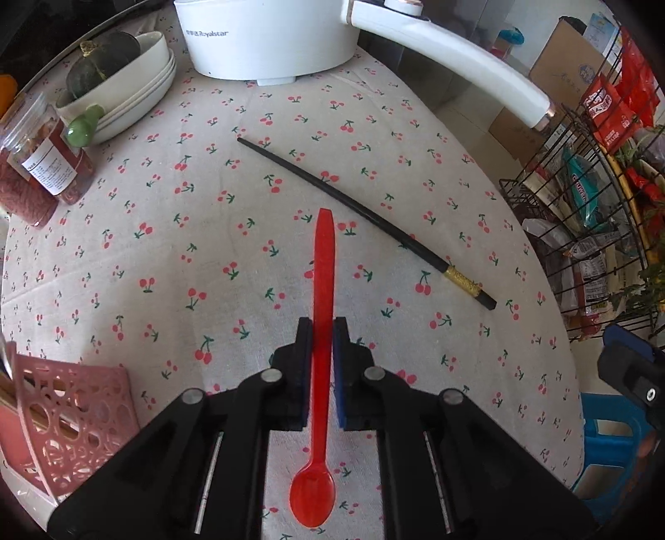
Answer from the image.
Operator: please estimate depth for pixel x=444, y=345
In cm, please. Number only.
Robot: 15.0
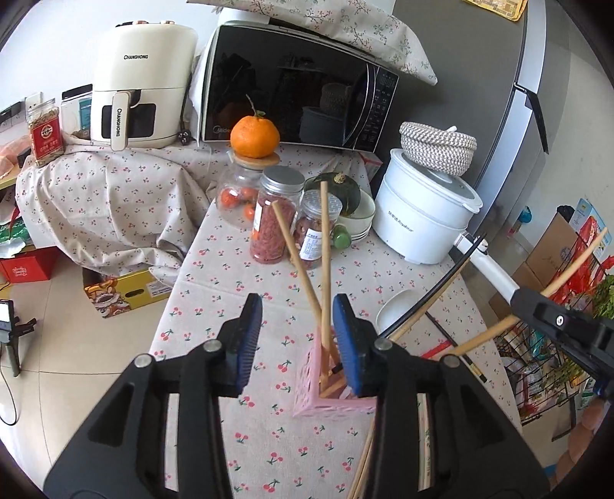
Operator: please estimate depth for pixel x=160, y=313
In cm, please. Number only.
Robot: 55.9
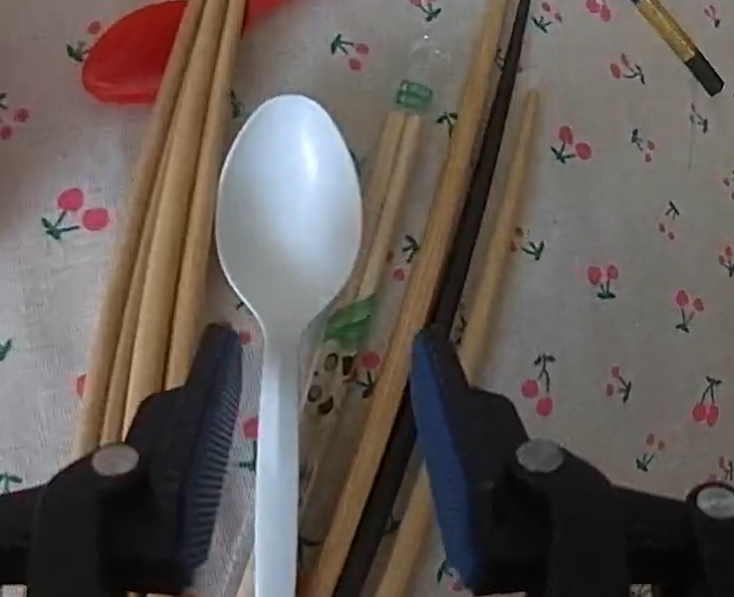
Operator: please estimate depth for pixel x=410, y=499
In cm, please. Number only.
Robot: 16.0
